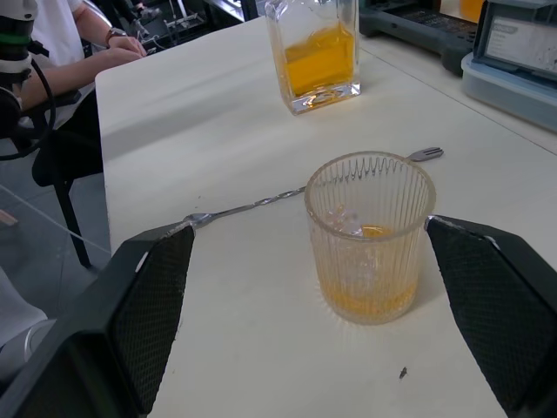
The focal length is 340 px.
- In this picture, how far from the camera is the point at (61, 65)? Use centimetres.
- 91.9 cm
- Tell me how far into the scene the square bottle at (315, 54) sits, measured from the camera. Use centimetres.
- 37.4 cm
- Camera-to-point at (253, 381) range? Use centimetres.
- 21.3 cm
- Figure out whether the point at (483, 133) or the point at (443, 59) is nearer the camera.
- The point at (483, 133)
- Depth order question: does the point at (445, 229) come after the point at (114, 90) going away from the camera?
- No
